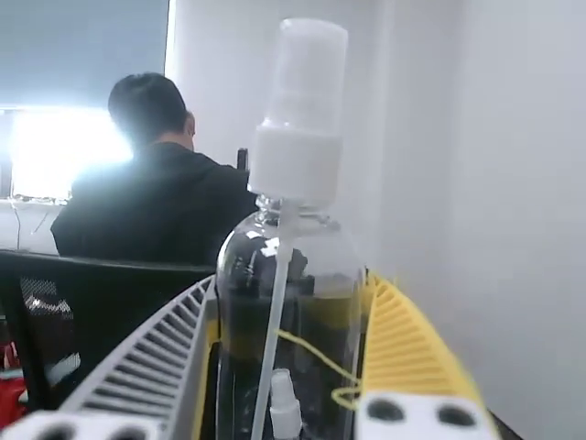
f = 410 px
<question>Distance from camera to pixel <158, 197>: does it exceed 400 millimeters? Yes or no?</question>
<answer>yes</answer>
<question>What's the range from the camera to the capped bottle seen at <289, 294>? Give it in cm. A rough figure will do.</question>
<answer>12 centimeters</answer>
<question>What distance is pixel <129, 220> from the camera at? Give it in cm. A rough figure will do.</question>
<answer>87 centimeters</answer>
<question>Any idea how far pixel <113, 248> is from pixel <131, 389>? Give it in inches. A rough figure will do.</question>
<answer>34 inches</answer>
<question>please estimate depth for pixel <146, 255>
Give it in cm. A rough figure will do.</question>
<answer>86 centimeters</answer>
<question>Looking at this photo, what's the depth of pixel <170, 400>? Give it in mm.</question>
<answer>83 millimeters</answer>
